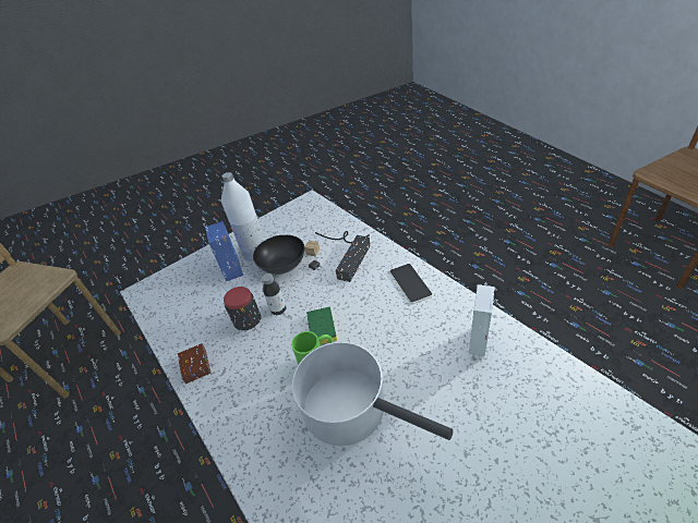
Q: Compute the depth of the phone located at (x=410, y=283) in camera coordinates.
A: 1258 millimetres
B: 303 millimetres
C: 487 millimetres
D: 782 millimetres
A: A
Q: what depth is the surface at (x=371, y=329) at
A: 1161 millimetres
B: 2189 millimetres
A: A
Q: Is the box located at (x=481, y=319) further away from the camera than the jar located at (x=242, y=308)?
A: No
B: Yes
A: A
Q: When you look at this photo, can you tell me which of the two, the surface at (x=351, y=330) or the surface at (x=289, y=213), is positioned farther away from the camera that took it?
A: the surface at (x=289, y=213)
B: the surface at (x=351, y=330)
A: A
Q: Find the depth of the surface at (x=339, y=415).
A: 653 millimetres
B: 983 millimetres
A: B
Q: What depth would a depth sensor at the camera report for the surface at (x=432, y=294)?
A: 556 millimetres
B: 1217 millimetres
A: B
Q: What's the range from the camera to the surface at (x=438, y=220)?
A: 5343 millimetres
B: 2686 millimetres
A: B
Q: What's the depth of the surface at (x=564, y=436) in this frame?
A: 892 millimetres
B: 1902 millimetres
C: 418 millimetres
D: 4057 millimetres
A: A
